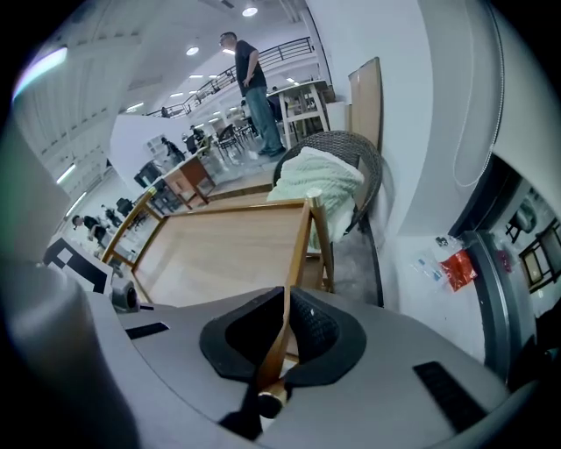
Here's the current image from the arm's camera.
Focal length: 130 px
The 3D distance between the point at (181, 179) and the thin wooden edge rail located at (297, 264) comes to 213.6 cm.
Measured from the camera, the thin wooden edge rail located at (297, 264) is 15.3 cm away.
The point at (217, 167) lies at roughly 258.8 cm from the camera.
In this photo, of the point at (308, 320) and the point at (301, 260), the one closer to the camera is the point at (308, 320).
